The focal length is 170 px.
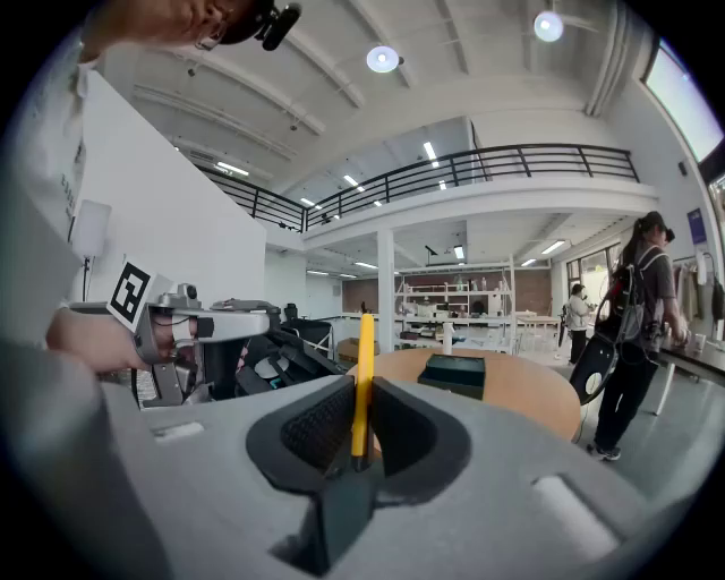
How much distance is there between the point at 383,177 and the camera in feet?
10.399

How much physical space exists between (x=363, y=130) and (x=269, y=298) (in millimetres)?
5174

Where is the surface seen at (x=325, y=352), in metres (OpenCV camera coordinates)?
(-0.417, 0.686, 1.753)

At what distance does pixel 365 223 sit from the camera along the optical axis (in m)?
3.198

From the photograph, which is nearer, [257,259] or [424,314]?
[257,259]

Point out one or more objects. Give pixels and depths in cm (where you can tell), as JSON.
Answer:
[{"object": "dark box", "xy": [453, 376], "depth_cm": 60.5}, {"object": "yellow utility knife", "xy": [360, 383]}]

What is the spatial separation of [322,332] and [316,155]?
16.932ft

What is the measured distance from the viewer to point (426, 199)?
8.258 ft

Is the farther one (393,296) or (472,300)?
(472,300)

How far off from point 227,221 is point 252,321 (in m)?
2.096

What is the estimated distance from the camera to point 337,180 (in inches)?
235.77

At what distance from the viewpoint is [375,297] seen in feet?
21.316

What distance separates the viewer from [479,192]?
2.060 m

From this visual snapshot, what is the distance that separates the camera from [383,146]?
14.446 feet

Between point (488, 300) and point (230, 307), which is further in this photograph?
point (488, 300)

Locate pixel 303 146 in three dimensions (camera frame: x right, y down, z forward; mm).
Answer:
(-2045, -4748, 4543)

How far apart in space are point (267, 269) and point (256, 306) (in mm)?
3853

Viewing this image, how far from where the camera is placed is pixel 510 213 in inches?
78.79
